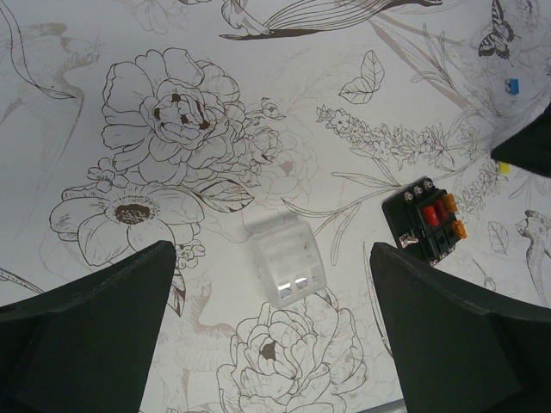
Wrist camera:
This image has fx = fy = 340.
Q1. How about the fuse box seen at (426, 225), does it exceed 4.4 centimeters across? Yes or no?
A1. yes

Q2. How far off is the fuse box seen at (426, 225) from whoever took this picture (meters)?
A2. 0.323

